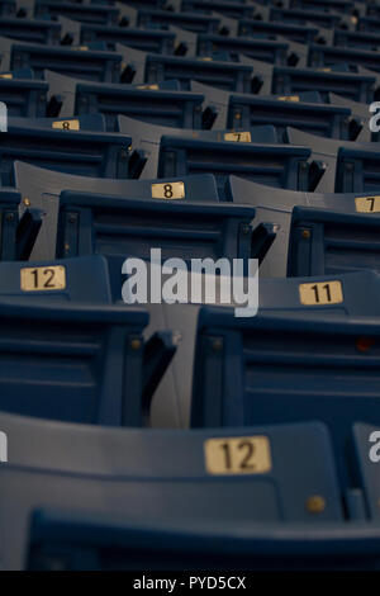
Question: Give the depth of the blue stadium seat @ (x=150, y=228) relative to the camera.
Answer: Around 2.76 m.

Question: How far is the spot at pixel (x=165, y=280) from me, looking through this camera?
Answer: Around 2.45 m.

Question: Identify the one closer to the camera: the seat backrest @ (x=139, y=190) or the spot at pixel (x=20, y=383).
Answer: The spot at pixel (x=20, y=383).

